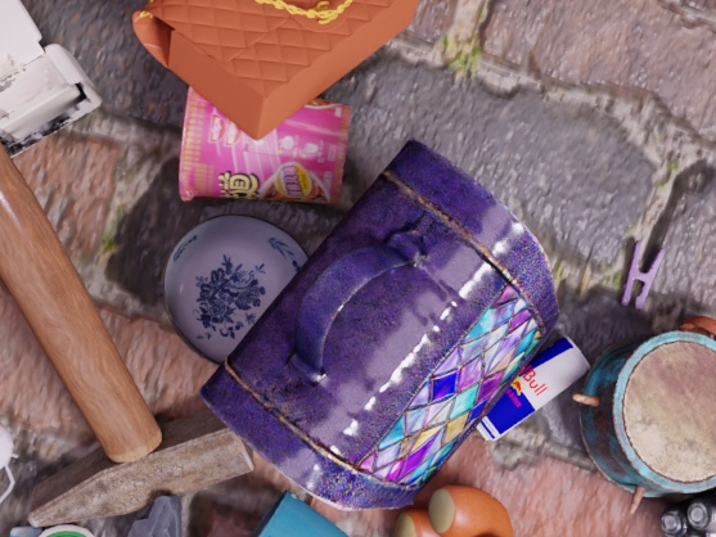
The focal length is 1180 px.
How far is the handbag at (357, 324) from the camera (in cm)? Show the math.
Edges: (506, 207), (284, 474)
Physical span ~ 22.4 cm
Apparent span = sqrt((506 - 284)**2 + (474 - 207)**2) = 347 px
Distance from the camera = focal length * physical span / apparent span = 1180 * 22.4 / 347 = 76.2 cm
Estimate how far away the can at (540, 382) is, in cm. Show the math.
Edges: (477, 434), (580, 349)
Physical span ~ 9.9 cm
Apparent span = sqrt((580 - 477)**2 + (434 - 349)**2) = 134 px
Distance from the camera = focal length * physical span / apparent span = 1180 * 9.9 / 134 = 87.2 cm
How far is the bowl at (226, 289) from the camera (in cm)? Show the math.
Edges: (277, 226), (183, 339)
Physical span ~ 10.4 cm
Apparent span = sqrt((277 - 183)**2 + (339 - 226)**2) = 147 px
Distance from the camera = focal length * physical span / apparent span = 1180 * 10.4 / 147 = 83.5 cm
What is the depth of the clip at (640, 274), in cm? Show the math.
Edges: (641, 241), (623, 304)
Physical span ~ 5.0 cm
Apparent span = sqrt((641 - 623)**2 + (304 - 241)**2) = 66 px
Distance from the camera = focal length * physical span / apparent span = 1180 * 5.0 / 66 = 89.4 cm
